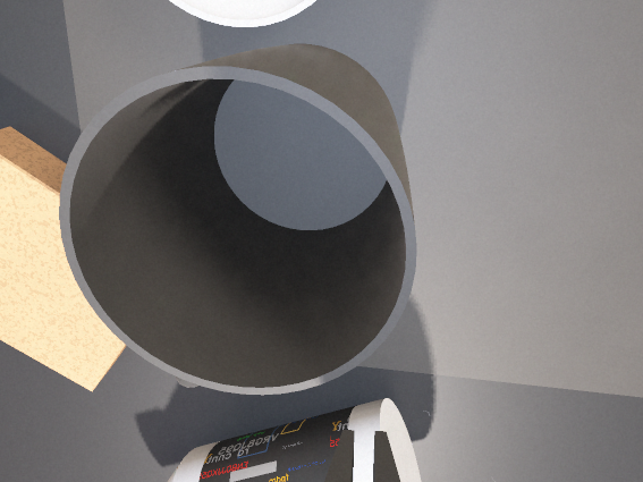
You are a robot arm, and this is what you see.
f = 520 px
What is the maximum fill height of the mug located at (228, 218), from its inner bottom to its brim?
0.100 m.

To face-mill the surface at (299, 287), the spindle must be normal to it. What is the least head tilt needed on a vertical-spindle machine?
89 degrees.

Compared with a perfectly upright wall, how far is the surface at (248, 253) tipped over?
2 degrees.

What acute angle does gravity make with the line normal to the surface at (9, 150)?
90 degrees.

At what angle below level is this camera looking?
65 degrees.

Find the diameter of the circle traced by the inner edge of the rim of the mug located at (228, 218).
0.077 m.

